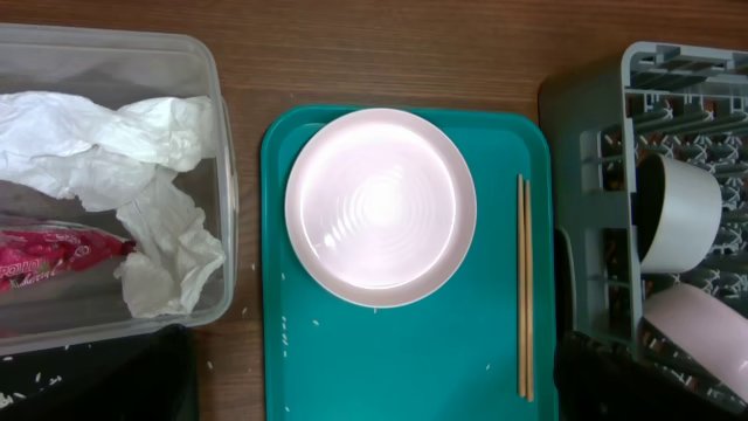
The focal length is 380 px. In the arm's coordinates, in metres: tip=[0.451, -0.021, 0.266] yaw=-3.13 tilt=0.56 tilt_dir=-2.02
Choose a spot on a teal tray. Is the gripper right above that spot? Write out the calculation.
Teal tray: pixel (414, 361)
Where the gripper would land: (295, 259)
Offset right in the picture ≈ 0.119 m
Offset up in the picture ≈ -0.104 m
Picture right, in the arm's axes = (cos(yaw), sin(yaw)) = (cos(-3.13), sin(-3.13)) = (-1.000, -0.012)
Picture up, in the arm's axes = (-sin(yaw), cos(yaw)) = (0.012, -1.000)
Move = offset right × picture right + offset up × picture up = 0.119 × (-1.000, -0.012) + (-0.104) × (0.012, -1.000) = (-0.120, 0.103) m
Target = tip + move = (0.451, -0.021) + (-0.120, 0.103) = (0.331, 0.082) m
Distance to move = √((-0.120)² + 0.103²) = 0.158 m
Lined up (within 0.02 m)? 0.158 ≥ 0.02, so no
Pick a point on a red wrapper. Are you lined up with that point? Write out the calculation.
Red wrapper: pixel (48, 247)
Where the gripper would land: (295, 259)
Offset right in the picture ≈ -0.162 m
Offset up in the picture ≈ 0.016 m
Picture right, in the arm's axes = (cos(yaw), sin(yaw)) = (cos(-3.13), sin(-3.13)) = (-1.000, -0.012)
Picture up, in the arm's axes = (-sin(yaw), cos(yaw)) = (0.012, -1.000)
Move = offset right × picture right + offset up × picture up = -0.162 × (-1.000, -0.012) + 0.016 × (0.012, -1.000) = (0.162, -0.014) m
Target = tip + move = (0.451, -0.021) + (0.162, -0.014) = (0.613, -0.035) m
Distance to move = √(0.162² + (-0.014)²) = 0.163 m
Lined up (within 0.02 m)? 0.163 ≥ 0.02, so no
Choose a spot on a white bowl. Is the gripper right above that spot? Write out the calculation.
White bowl: pixel (380, 191)
Where the gripper would land: (295, 259)
Offset right in the picture ≈ 0.081 m
Offset up in the picture ≈ 0.067 m
Picture right, in the arm's axes = (cos(yaw), sin(yaw)) = (cos(-3.13), sin(-3.13)) = (-1.000, -0.012)
Picture up, in the arm's axes = (-sin(yaw), cos(yaw)) = (0.012, -1.000)
Move = offset right × picture right + offset up × picture up = 0.081 × (-1.000, -0.012) + 0.067 × (0.012, -1.000) = (-0.080, -0.068) m
Target = tip + move = (0.451, -0.021) + (-0.080, -0.068) = (0.371, -0.089) m
Distance to move = √((-0.080)² + (-0.068)²) = 0.105 m
Lined up (within 0.02 m)? 0.105 ≥ 0.02, so no
